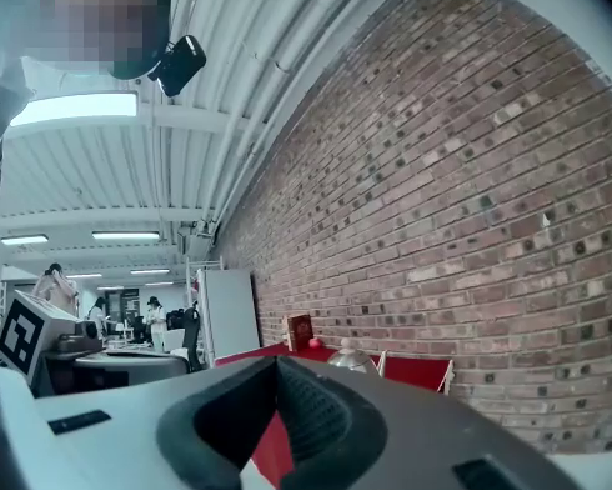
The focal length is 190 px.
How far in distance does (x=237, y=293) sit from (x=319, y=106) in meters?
1.755

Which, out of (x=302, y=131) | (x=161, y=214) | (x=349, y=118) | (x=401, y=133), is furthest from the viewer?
(x=161, y=214)

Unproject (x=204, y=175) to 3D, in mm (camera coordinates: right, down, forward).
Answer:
(-1330, -965, 2257)

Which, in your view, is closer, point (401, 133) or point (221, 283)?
point (401, 133)

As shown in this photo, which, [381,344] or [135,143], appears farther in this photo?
[135,143]

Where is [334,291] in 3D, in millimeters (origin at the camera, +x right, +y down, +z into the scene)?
(167, 268, 1075)

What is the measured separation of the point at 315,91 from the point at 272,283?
1564mm

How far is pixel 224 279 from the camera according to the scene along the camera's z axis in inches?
69.35

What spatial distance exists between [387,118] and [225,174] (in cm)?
176.0

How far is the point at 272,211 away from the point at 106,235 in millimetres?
2876

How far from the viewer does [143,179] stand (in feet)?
6.204

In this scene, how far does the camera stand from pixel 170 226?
307.0 cm

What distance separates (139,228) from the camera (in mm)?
2766

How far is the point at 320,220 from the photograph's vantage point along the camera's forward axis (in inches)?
46.40

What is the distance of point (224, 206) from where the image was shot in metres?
2.396

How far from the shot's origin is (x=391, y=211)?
32.09 inches

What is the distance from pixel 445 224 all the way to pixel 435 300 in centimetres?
28.2

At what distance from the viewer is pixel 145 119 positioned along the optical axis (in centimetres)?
108.4

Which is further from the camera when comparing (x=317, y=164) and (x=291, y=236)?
(x=291, y=236)

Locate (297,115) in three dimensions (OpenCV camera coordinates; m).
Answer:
(-0.037, -1.018, 1.362)

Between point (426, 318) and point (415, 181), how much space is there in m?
0.538

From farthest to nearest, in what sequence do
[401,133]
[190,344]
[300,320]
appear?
[190,344] > [300,320] > [401,133]

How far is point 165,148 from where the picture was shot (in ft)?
5.428
